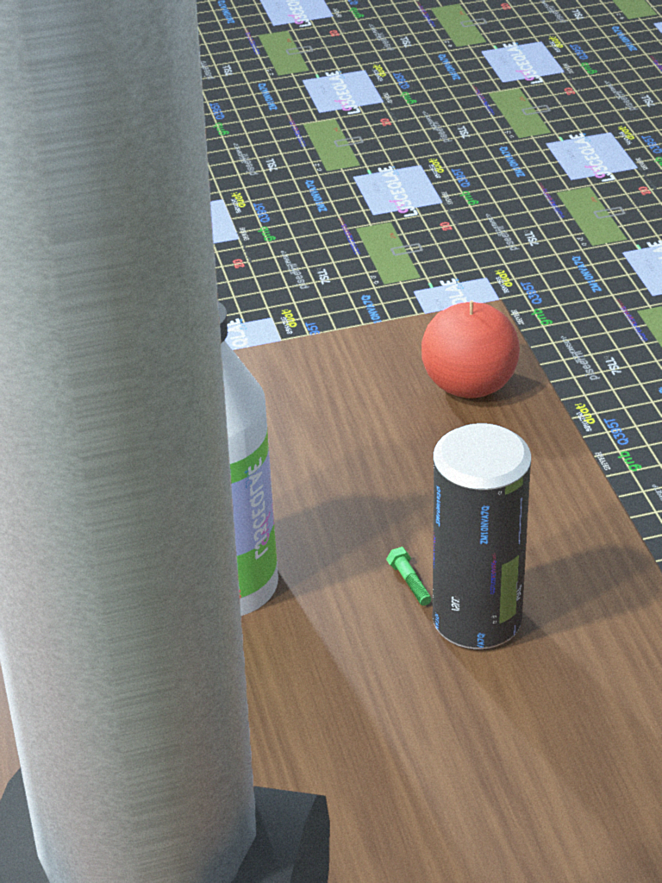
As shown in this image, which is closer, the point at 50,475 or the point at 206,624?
the point at 50,475

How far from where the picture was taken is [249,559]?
1039 millimetres

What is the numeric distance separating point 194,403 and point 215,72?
2630 millimetres

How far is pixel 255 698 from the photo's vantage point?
1015 mm

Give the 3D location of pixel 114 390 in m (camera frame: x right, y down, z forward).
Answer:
(-0.059, -0.014, 0.484)

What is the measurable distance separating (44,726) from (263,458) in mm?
445

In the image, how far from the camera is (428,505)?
1.133m

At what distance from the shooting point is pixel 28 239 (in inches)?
17.78

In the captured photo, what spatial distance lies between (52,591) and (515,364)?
2.311ft

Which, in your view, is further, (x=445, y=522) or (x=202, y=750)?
(x=445, y=522)

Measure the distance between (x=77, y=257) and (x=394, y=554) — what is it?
64.6cm

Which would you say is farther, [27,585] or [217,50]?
[217,50]

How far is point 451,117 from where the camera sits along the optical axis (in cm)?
291.3

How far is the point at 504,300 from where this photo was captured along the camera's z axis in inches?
99.43

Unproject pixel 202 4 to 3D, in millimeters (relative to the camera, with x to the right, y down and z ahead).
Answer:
(-234, -798, 3245)

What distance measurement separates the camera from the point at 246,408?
3.209 ft

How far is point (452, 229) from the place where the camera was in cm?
266.5

